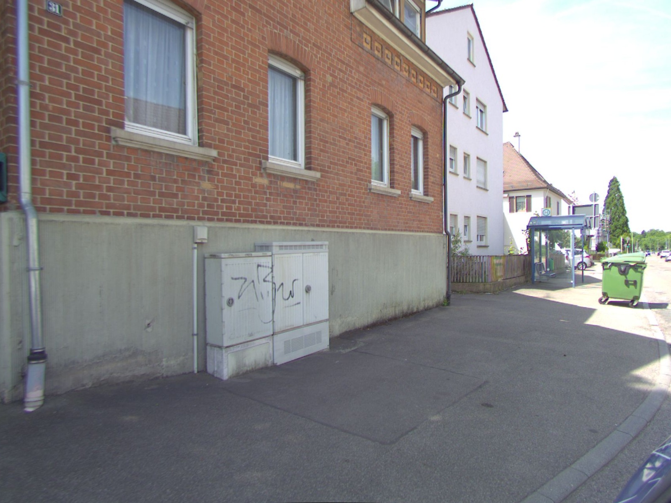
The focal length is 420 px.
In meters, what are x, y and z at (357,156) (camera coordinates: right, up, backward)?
(0.40, 1.61, -7.36)

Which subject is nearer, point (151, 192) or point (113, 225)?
point (113, 225)

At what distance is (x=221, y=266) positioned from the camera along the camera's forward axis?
4.50 metres

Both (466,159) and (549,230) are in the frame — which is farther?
(549,230)

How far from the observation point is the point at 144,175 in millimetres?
4158

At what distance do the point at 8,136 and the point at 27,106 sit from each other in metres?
0.30

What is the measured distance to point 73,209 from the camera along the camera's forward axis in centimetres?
366

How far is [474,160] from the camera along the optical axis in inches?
729

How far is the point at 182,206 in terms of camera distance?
455cm

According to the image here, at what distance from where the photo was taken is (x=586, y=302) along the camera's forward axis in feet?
39.8

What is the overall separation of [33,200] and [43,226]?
216mm

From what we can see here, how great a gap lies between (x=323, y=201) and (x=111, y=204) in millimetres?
3266

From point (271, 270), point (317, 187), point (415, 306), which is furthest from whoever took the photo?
point (415, 306)

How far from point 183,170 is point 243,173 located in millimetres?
870

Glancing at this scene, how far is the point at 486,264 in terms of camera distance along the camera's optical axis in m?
13.8

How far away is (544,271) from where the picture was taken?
1873 cm

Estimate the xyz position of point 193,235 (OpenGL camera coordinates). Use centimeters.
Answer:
(-155, 17, -456)

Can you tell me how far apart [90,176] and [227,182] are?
158 centimetres

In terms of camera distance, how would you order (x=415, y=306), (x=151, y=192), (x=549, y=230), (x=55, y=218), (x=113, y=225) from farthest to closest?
(x=549, y=230)
(x=415, y=306)
(x=151, y=192)
(x=113, y=225)
(x=55, y=218)

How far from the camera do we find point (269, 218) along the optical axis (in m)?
5.60

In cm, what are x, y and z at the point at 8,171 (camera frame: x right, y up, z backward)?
(-263, 62, -332)

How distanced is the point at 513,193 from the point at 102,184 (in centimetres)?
3880

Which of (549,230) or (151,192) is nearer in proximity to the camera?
(151,192)
